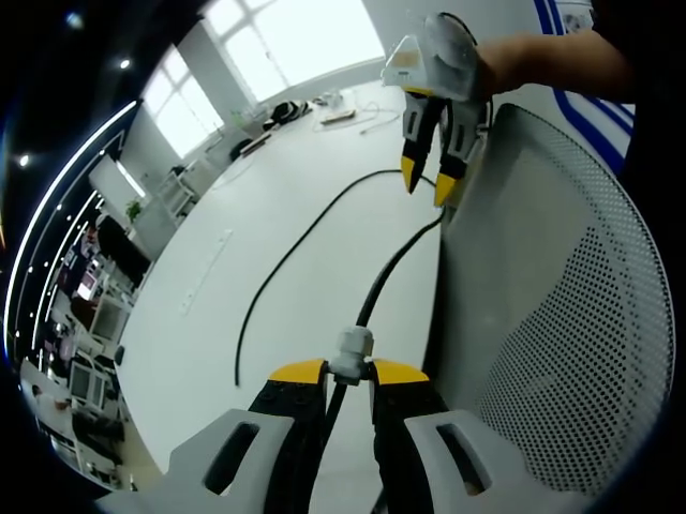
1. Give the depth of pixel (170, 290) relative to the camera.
589 millimetres
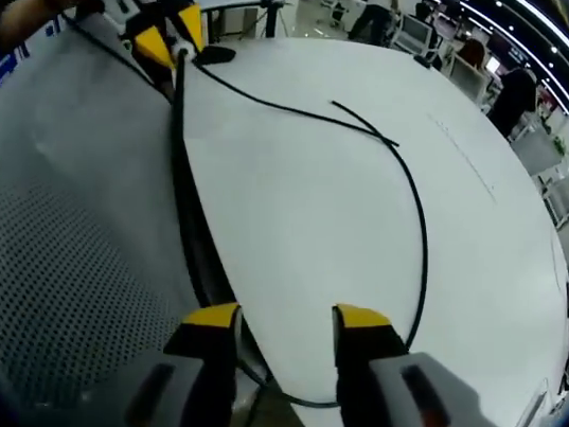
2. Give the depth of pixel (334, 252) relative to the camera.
244 millimetres
